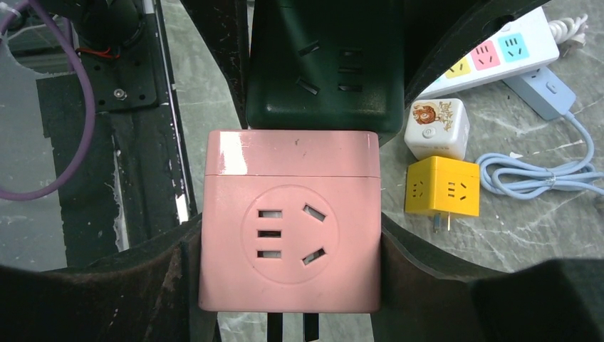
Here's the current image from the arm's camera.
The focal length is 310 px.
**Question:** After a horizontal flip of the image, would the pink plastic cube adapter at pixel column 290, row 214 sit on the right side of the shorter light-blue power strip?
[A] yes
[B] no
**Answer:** A

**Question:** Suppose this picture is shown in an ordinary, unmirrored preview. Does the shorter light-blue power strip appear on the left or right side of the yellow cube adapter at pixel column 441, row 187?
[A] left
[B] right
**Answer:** B

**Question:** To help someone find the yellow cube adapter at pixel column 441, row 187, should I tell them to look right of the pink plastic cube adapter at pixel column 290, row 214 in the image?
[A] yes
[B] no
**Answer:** A

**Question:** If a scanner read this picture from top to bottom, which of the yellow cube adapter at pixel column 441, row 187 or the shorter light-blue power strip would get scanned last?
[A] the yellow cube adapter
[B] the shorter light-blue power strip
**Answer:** A

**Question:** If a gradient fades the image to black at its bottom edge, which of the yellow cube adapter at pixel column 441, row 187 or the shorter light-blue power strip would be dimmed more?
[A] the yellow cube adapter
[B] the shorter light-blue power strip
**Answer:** A

